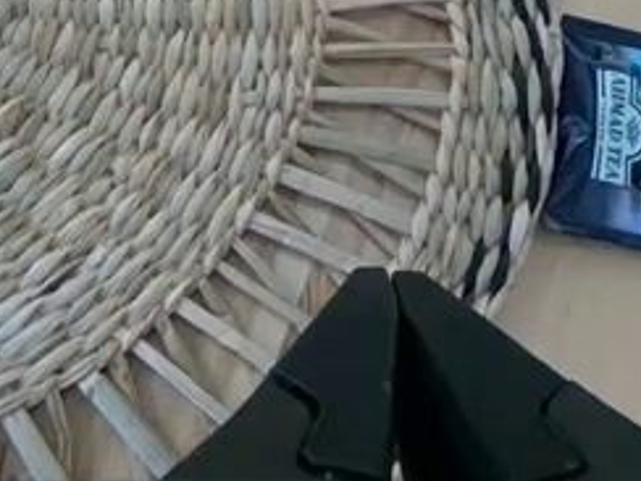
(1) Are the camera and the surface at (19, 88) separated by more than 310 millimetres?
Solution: No
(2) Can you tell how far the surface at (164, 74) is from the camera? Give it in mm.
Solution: 232 millimetres
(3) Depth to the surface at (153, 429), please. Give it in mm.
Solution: 211 millimetres
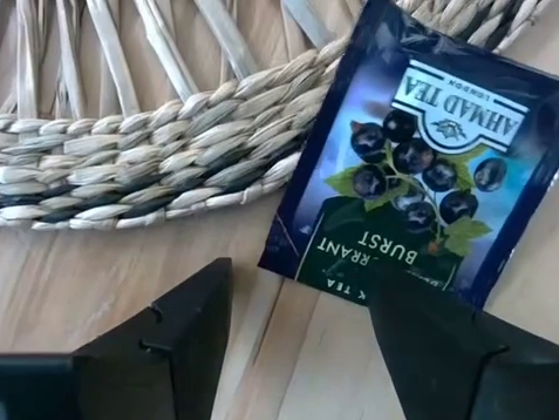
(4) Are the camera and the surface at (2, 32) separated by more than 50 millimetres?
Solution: Yes
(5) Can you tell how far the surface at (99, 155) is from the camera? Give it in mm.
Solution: 104 millimetres
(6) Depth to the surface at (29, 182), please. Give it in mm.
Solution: 104 millimetres
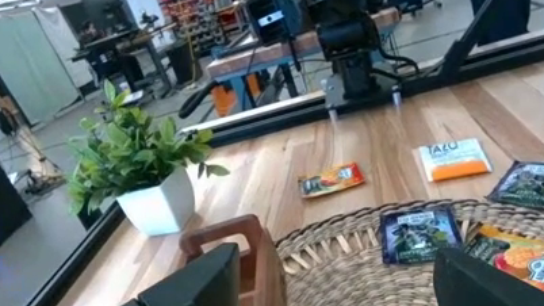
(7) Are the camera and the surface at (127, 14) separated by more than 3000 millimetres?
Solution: Yes
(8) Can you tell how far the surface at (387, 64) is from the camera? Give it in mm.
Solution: 799 millimetres
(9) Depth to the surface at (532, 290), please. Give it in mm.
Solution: 76 millimetres
